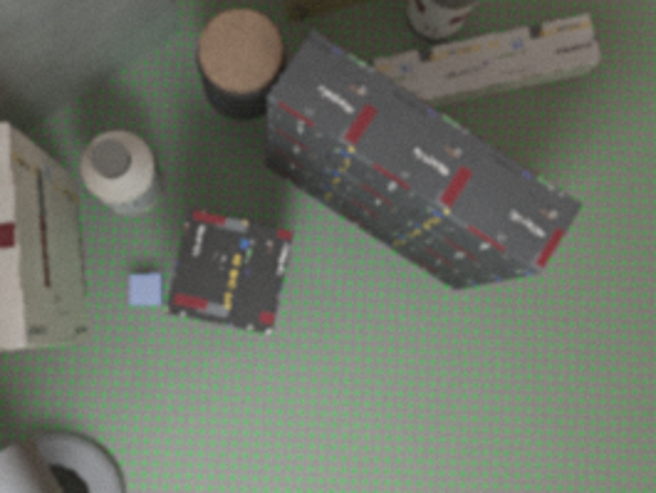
Q1. I'm wondering how far the spot at pixel (120, 23) is from the spot at pixel (55, 439). Answer in centimeters. Number only.
A1. 35.4

Q2. What is the distance between the camera and the spot at pixel (129, 60), in centimeters? Number only.
A2. 80.3

Q3. Camera-to-spot at pixel (266, 35) range, in centimeters? Number only.
A3. 72.4

Q4. Is the spot at pixel (90, 360) set back farther from the camera than the spot at pixel (424, 234)? (Y/N)
A4. Y

Q5. Please report the distance between the lens and the spot at pixel (206, 204). Answer in centimeters. Number only.
A5. 80.9

Q6. What distance separates the spot at pixel (55, 439) from the camera, in centimeters? Number only.
A6. 74.5

Q7. How far away does the spot at pixel (120, 23) sit from the point where this was shot, in centimeters? Number only.
A7. 71.4

